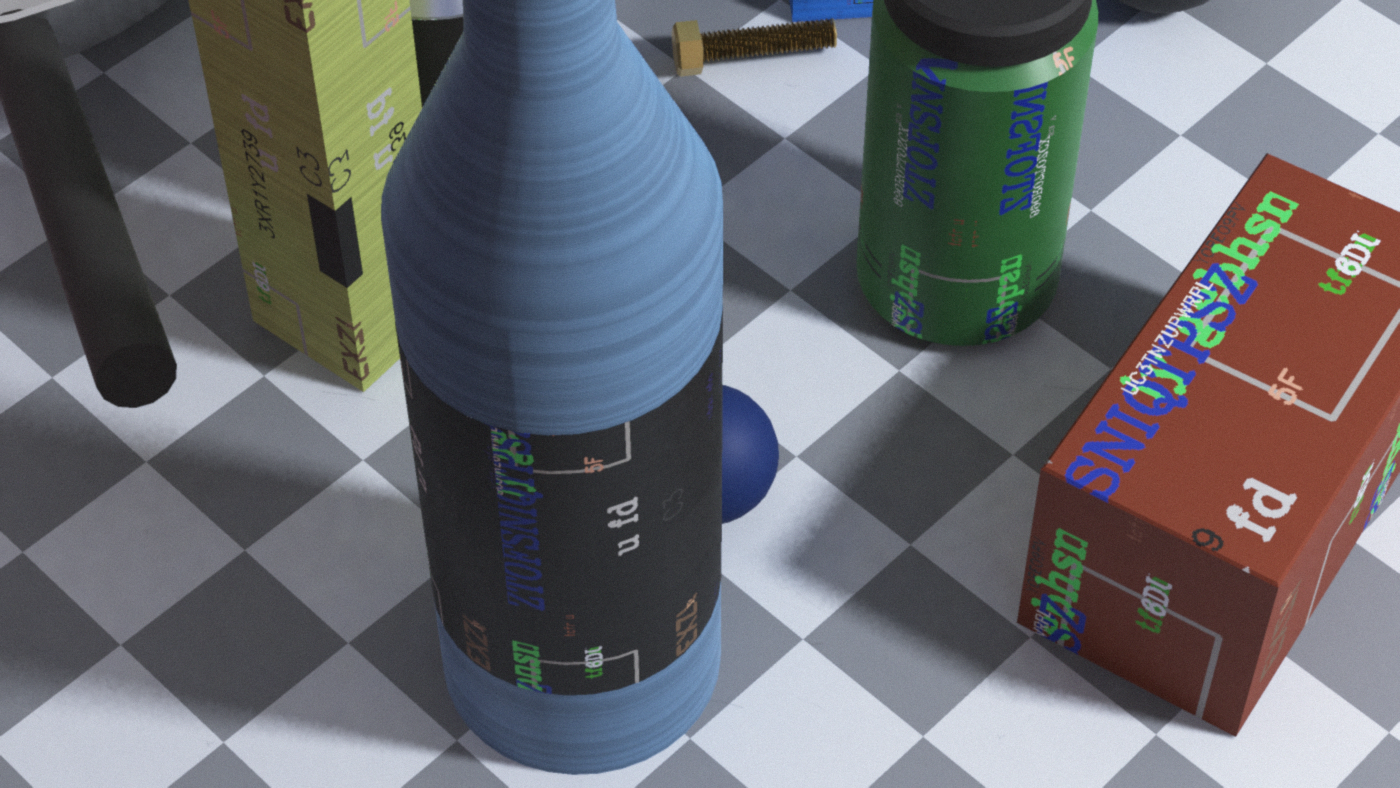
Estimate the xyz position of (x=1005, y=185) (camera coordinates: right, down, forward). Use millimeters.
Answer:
(84, -57, 777)

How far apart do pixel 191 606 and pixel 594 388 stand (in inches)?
8.27

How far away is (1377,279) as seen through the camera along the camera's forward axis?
29.87 inches

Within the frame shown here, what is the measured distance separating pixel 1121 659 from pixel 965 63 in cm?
16.6

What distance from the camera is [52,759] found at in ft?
2.470

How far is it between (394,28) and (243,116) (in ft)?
0.170

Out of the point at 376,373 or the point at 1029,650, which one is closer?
the point at 1029,650

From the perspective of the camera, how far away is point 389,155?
0.773m

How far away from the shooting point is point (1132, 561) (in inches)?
28.59

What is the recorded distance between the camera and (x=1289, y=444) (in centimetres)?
72.5

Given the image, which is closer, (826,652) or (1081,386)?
(826,652)

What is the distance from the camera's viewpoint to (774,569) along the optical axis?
0.790 meters

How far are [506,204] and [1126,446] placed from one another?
20.9cm

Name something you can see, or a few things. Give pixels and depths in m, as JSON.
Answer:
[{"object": "bolt", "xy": [746, 42], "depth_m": 0.902}]

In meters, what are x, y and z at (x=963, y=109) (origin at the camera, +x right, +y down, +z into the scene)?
(0.070, -0.076, 0.753)

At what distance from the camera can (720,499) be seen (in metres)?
0.708

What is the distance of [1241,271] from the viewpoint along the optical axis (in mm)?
761
